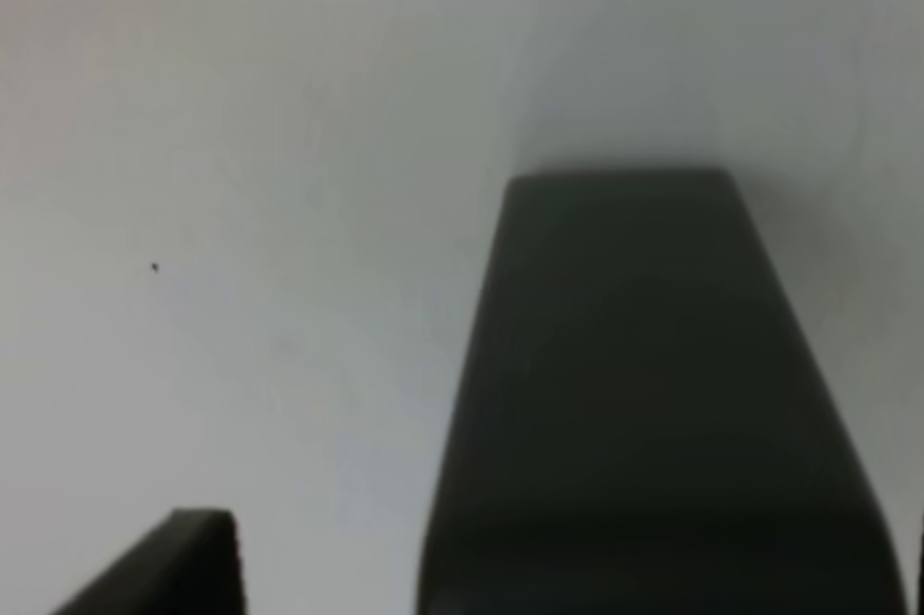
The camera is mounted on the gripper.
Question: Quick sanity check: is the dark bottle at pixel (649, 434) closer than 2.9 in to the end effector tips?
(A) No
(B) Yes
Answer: (B) Yes

